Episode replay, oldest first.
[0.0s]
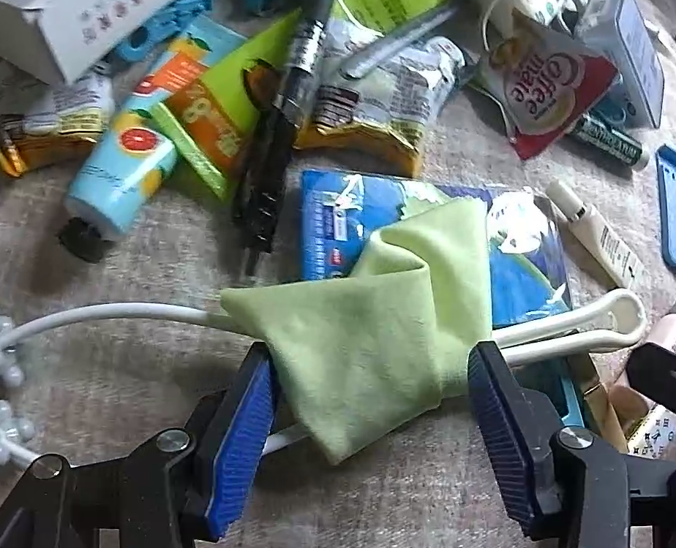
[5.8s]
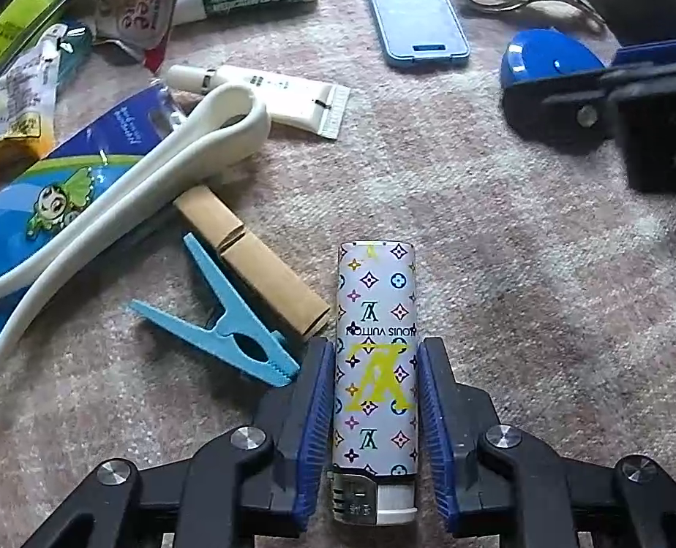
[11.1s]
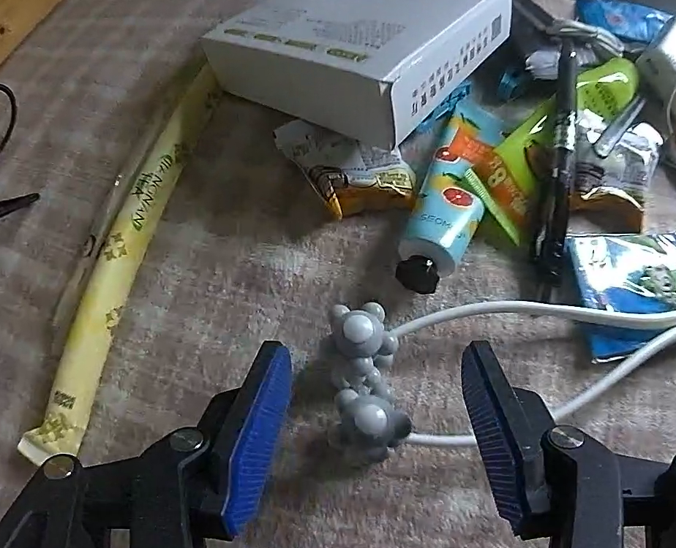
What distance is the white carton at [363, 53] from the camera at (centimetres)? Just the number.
16.0
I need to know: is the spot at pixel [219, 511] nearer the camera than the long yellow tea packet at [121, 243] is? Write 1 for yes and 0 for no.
1
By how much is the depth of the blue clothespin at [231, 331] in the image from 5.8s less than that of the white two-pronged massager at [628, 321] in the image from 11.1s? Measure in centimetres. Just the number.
3.5
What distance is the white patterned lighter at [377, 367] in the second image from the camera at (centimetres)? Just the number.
11.5
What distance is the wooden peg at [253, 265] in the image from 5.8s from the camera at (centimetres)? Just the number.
12.6
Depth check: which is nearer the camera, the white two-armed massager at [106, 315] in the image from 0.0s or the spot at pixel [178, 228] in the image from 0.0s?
white two-armed massager at [106, 315] in the image from 0.0s
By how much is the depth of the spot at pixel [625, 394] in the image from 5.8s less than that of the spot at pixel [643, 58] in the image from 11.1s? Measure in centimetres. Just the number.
8.0
